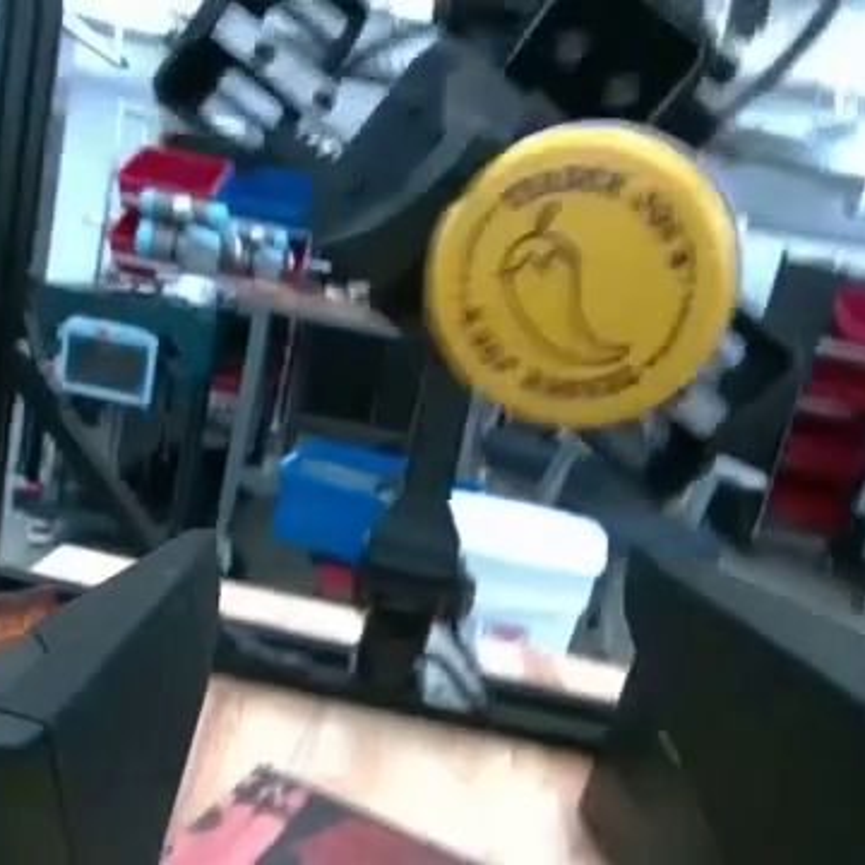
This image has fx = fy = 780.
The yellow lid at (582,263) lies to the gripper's right.
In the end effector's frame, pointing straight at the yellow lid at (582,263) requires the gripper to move up.
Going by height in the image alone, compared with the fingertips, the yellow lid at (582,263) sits higher.
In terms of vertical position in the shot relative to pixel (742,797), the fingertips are further up.
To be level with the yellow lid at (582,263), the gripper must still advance 29 millimetres.
